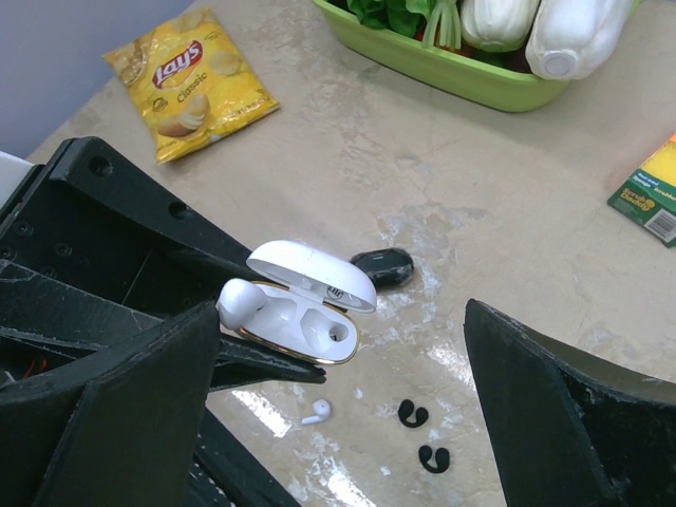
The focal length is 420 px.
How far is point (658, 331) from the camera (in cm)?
36.9
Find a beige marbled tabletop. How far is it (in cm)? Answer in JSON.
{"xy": [528, 244], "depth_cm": 41.9}
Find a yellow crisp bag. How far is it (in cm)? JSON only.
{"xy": [194, 79], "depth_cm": 55.1}
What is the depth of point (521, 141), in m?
0.463
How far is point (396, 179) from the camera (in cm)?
47.3
